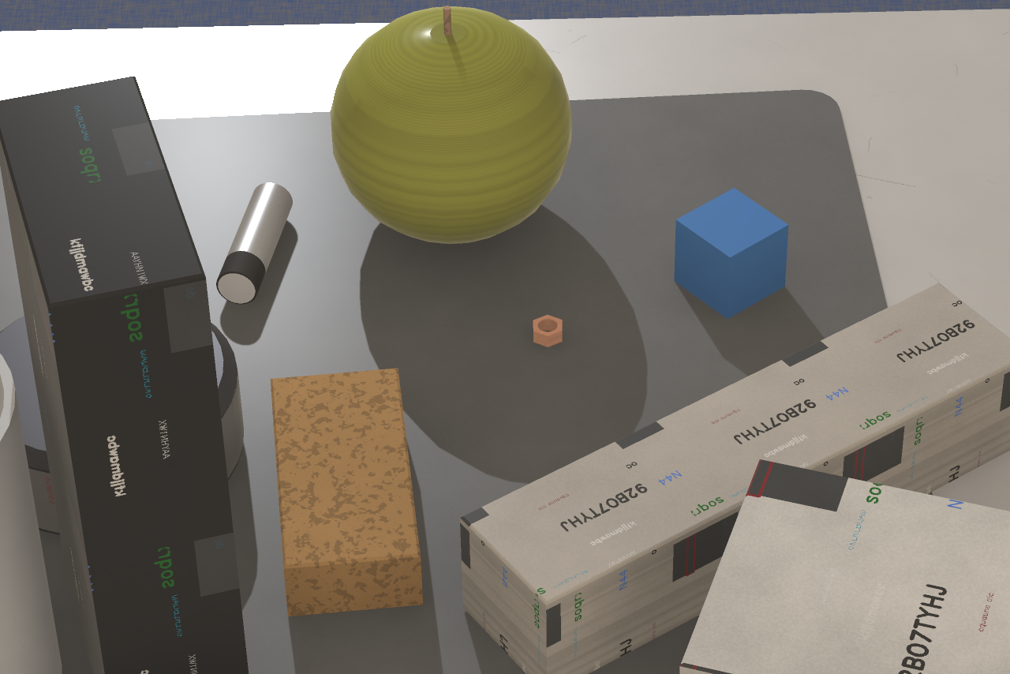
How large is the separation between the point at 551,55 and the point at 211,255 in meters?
0.167

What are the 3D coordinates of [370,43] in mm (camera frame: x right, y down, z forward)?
(-45, -99, 984)

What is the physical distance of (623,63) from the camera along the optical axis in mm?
1092

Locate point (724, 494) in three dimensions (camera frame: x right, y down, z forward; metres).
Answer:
(0.064, 0.046, 0.857)

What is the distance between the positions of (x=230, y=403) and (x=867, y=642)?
0.751ft

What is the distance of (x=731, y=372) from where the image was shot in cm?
95.7

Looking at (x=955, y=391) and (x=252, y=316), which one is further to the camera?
(x=252, y=316)

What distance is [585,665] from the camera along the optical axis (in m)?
0.852

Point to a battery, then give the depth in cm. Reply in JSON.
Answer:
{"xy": [254, 243], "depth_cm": 99.0}

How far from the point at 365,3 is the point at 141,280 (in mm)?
1567

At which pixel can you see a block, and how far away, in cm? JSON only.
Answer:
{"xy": [731, 252], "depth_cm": 96.2}

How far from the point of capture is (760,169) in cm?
103.9

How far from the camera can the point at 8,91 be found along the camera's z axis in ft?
3.561

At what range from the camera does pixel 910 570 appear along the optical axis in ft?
2.618

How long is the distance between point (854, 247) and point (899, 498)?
7.90 inches

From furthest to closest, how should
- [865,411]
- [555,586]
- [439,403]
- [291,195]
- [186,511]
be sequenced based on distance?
[291,195] > [439,403] > [865,411] > [555,586] > [186,511]

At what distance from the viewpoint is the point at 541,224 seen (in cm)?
101.8

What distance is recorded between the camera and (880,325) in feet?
2.996

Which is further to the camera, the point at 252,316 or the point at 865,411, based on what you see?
the point at 252,316
